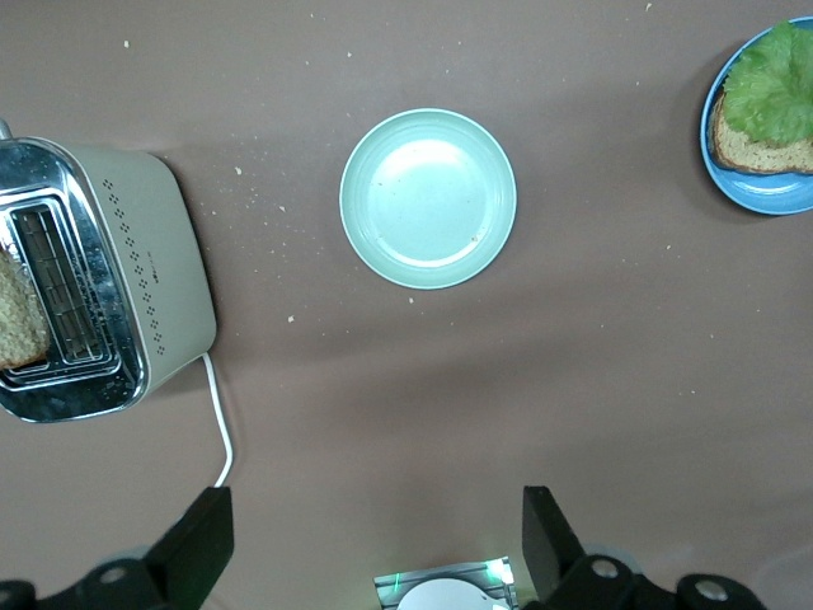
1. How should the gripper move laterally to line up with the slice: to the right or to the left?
Left
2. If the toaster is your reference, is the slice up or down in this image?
Down
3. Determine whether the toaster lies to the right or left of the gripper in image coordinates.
Left
